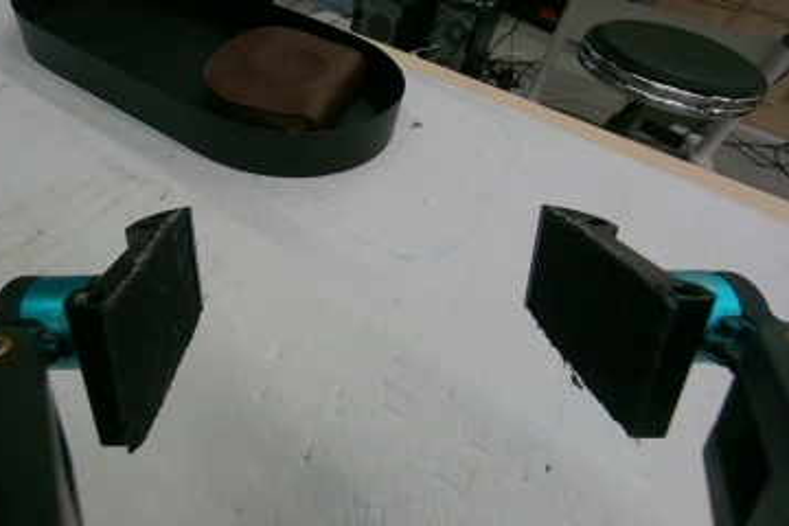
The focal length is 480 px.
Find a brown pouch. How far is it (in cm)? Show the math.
Position in the image: (283, 75)
Opposite edges: (209, 59), (351, 95)
Apparent size = √((351 − 209)² + (95 − 59)²) = 146 px
Actual size ≈ 9.2 cm
Distance = focal length × actual size / apparent size = 480 × 9.2 / 146 = 30.2 cm
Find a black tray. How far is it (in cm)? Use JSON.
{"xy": [130, 49], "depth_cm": 35.3}
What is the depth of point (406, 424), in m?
0.175
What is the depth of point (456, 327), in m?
0.209
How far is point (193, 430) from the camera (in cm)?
16.3
